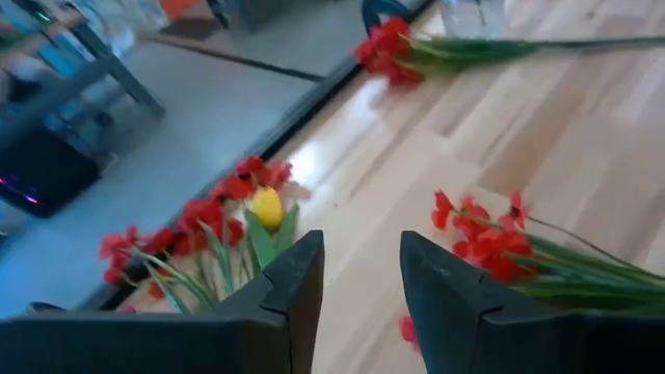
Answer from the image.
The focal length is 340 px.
Turn this photo upside down. Is the gripper then to the right or left of the yellow bloom?

left

After mirroring the image left-to-right, on which side of the gripper, right or left, would the yellow bloom sit?

right

If the gripper and the red spray were listed in the camera's left-to-right order, would the red spray come first?

no

If the red spray were slid sideways to the farther side edge of the photo, which edge would it reach, left or right?

left

